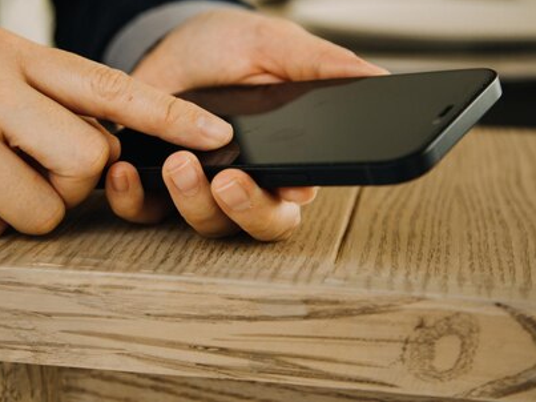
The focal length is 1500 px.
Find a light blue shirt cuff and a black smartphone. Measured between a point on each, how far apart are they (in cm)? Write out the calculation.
Light blue shirt cuff: at (154, 29), depth ≈ 66.8 cm
Black smartphone: at (333, 129), depth ≈ 49.9 cm
Difference across the image ≈ 7.8 cm
Depth difference = 66.8 - 49.9 = 16.9 cm
Distance = sqrt(difference across the image^2 + depth difference^2) = sqrt(7.8^2 + 16.9^2) = 18.6 cm
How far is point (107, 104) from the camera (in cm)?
50.7
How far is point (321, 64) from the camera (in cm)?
57.2
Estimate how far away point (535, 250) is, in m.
0.48
